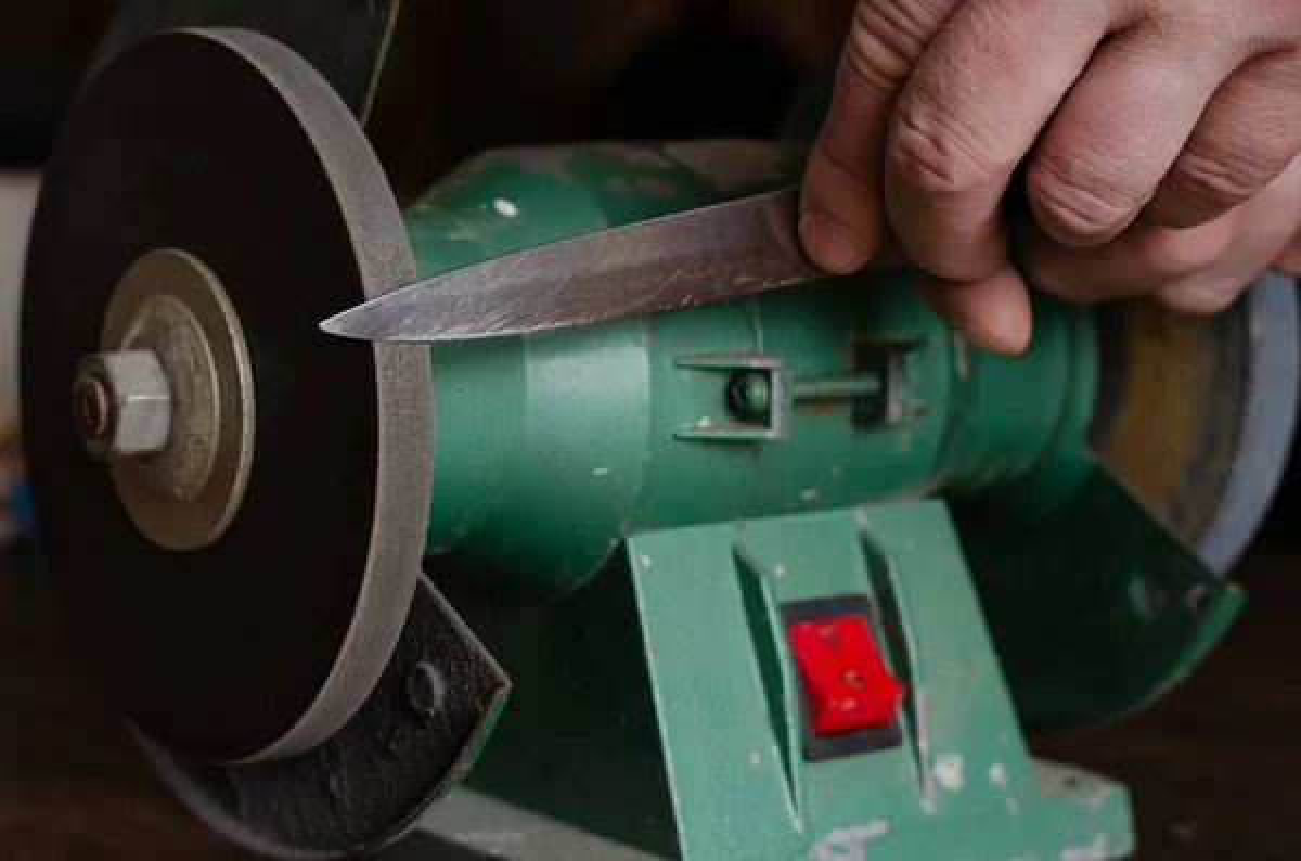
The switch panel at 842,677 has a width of 2cm.
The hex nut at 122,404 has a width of 2cm.
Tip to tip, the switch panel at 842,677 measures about 3cm.
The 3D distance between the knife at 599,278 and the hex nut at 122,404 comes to 10cm.
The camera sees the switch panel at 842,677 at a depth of 58cm.
